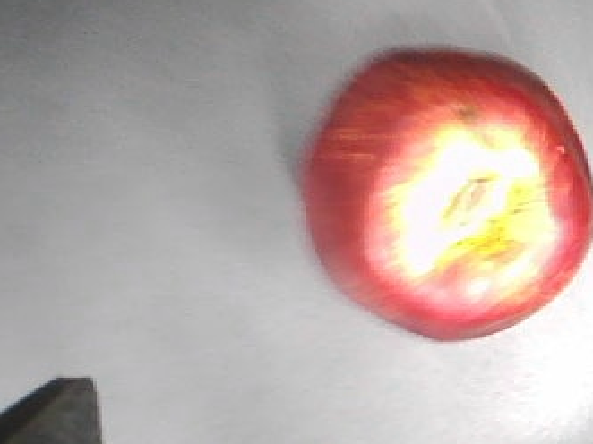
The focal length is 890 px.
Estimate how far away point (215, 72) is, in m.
0.242
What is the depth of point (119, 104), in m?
0.243
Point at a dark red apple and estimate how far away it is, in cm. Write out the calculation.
Position in the image: (450, 196)
Edge pixels: (323, 127), (582, 257)
Span in pixels = sqrt((582 - 323)^2 + (257 - 127)^2) = 290 px
Actual span ≈ 6.4 cm
Depth = focal length * actual span / span in pixels = 890 * 6.4 / 290 = 19.6 cm
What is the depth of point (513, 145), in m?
0.185
